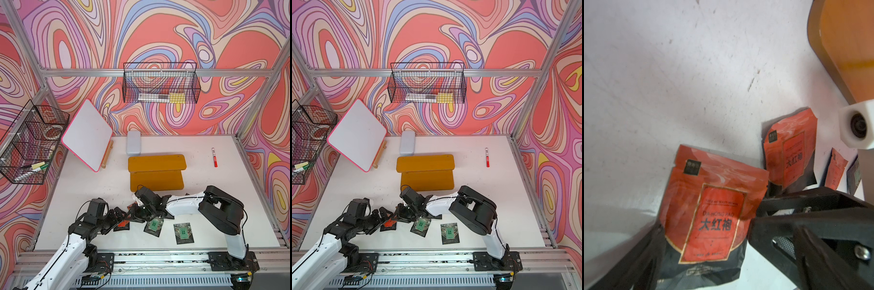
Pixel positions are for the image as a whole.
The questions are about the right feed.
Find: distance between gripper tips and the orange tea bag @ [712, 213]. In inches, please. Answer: ~0.8 inches
